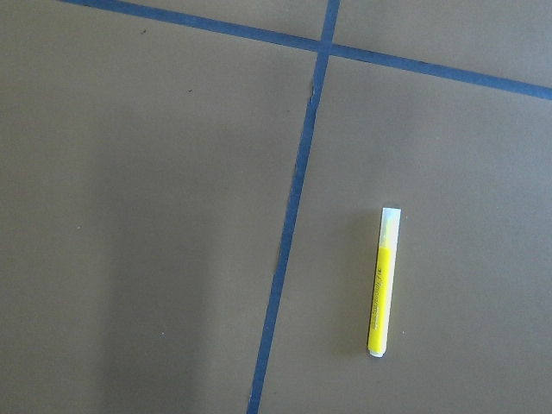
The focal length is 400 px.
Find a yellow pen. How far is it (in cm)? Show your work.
Location: (390, 215)
Edges: (375, 356), (391, 208)
Size in pixels = √((391 - 375)² + (356 - 208)²) = 149 px
True size ≈ 13.3 cm
Distance = focal length · true size / size in pixels = 400 · 13.3 / 149 = 35.7 cm
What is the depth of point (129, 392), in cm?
36.2
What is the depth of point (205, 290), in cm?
35.9
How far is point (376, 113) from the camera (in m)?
0.355
